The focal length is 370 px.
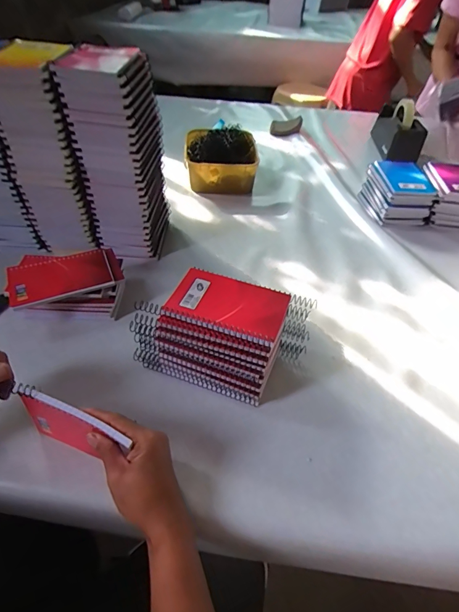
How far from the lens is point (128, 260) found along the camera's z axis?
2.049 ft

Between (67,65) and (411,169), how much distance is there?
2.117 feet

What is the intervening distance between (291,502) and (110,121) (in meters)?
0.500

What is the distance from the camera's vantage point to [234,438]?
1.378ft

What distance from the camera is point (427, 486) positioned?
0.391 meters

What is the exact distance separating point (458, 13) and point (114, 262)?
4.031 feet

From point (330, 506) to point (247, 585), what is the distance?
0.662 feet

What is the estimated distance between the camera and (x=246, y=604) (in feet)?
1.551

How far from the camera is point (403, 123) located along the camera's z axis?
0.908m

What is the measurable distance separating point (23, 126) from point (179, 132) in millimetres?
719

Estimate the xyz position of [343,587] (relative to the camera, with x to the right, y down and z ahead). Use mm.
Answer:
(270, 663, 870)

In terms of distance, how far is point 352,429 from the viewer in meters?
0.433

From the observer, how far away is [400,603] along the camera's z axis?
830mm

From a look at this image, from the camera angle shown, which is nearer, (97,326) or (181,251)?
(97,326)

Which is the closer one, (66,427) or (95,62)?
(66,427)

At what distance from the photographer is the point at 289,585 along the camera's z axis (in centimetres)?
89.2

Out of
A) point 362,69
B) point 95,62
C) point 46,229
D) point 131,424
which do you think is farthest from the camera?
point 362,69

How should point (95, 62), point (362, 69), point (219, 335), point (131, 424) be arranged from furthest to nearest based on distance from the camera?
point (362, 69), point (95, 62), point (219, 335), point (131, 424)

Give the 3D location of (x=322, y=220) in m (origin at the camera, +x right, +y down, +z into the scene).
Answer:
(0.190, -0.174, 0.750)

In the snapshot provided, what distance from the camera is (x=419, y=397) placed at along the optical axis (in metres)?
0.464

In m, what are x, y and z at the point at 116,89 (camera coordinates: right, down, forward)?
(-0.138, -0.264, 0.452)

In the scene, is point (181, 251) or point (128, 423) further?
point (181, 251)

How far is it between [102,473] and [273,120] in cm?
102.5
